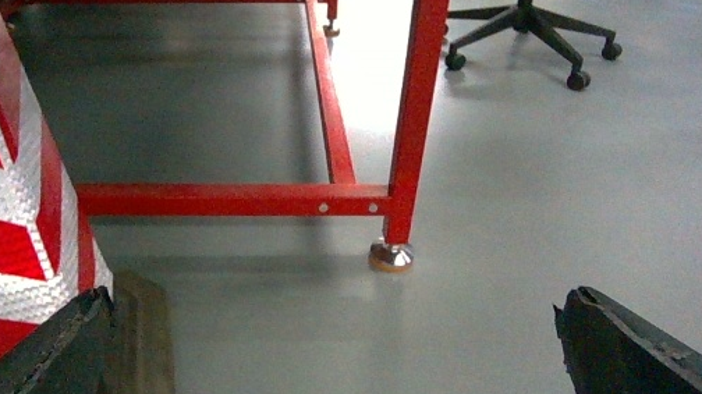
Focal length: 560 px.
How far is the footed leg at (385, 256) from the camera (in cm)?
95.5
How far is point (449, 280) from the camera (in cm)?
93.9
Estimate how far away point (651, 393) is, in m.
0.079
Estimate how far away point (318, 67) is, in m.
1.380
